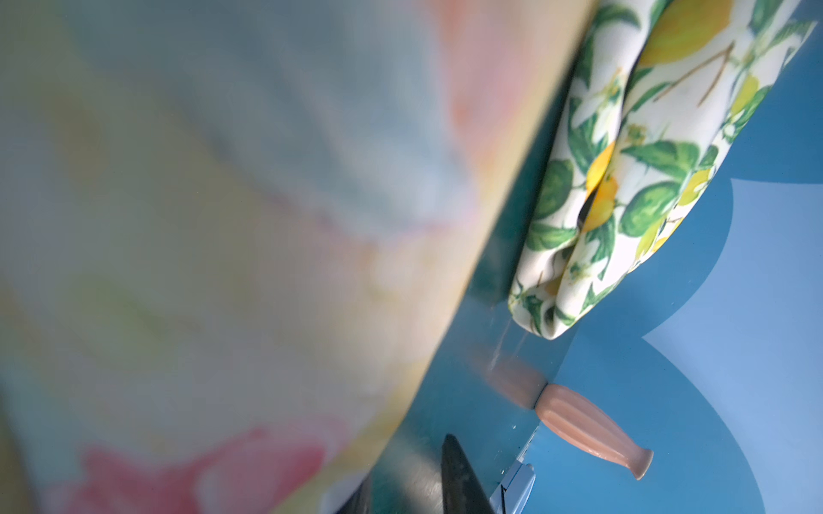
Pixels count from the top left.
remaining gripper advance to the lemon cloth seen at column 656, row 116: 4.4 centimetres.
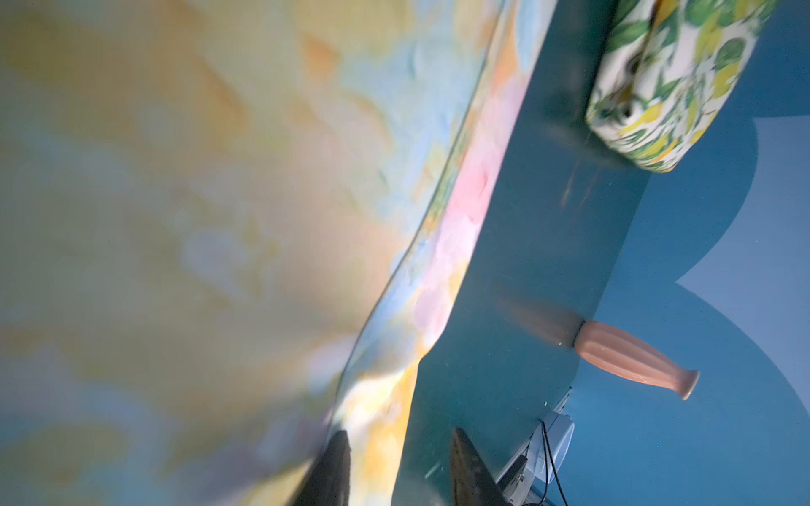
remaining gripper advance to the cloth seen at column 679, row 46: 11.4 centimetres.
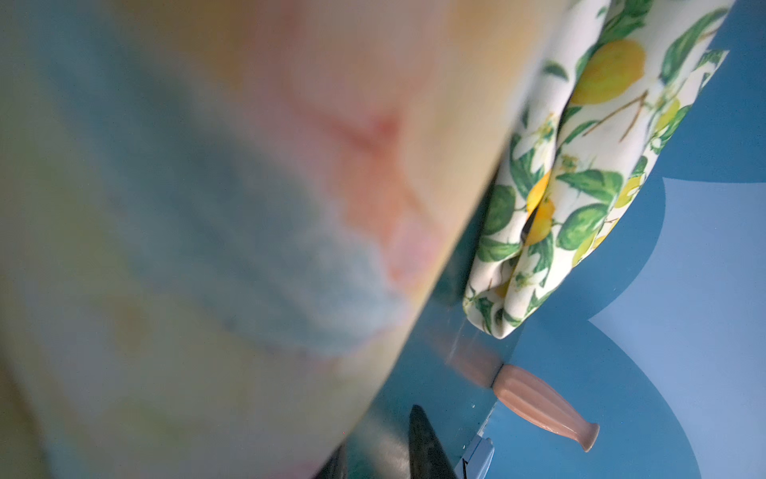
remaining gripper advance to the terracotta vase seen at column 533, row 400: 19.3 centimetres.
